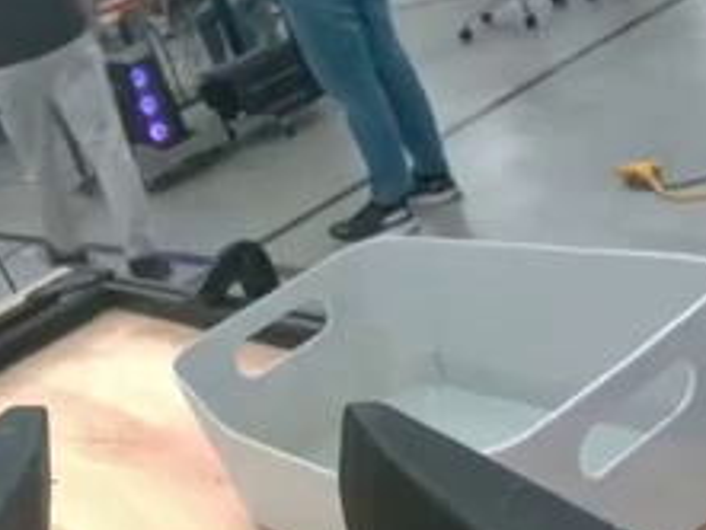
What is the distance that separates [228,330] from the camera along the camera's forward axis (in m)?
0.49

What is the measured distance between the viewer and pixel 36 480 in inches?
3.38

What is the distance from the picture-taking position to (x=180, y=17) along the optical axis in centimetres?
519.0

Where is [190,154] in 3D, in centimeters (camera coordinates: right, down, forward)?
(-85.3, -57.0, 532.8)

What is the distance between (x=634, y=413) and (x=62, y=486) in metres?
0.29

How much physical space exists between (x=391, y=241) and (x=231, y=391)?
10.5 centimetres

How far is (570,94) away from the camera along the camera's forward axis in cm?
431.6

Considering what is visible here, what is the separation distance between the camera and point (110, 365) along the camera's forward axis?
705mm

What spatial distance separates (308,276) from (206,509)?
0.12 metres

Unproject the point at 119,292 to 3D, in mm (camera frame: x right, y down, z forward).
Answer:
(-187, 22, 812)

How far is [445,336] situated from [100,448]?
0.700ft

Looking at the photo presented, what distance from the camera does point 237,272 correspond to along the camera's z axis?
0.73m

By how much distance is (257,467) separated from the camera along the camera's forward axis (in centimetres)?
42.8

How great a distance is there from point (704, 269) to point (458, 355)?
0.471 feet

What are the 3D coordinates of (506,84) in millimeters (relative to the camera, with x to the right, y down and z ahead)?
(624, -786, 4793)

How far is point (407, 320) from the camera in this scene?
1.739 ft

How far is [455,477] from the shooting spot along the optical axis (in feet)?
0.30
